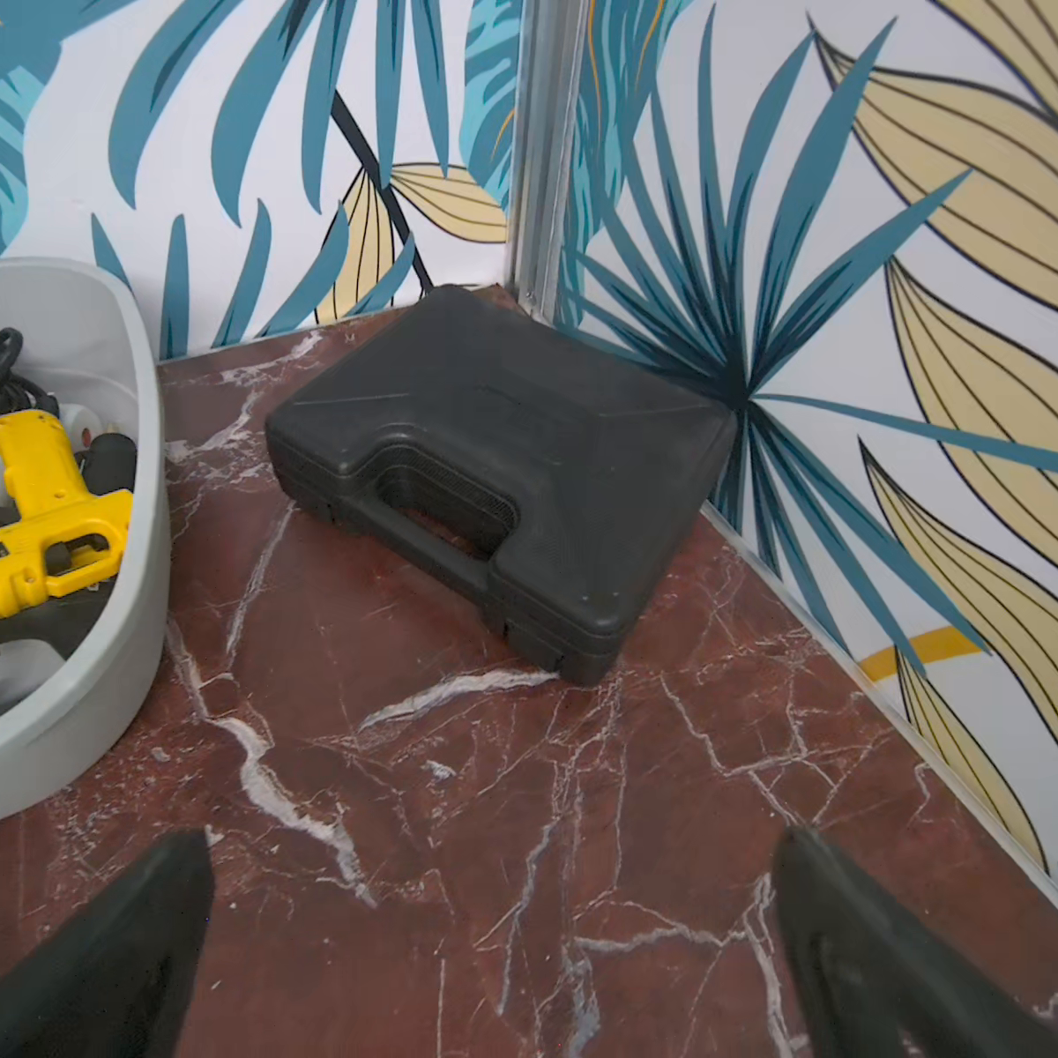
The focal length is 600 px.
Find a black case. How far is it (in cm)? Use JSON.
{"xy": [475, 420], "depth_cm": 34.5}
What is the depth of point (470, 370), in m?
0.374
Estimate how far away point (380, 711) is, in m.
0.307
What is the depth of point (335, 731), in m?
0.300
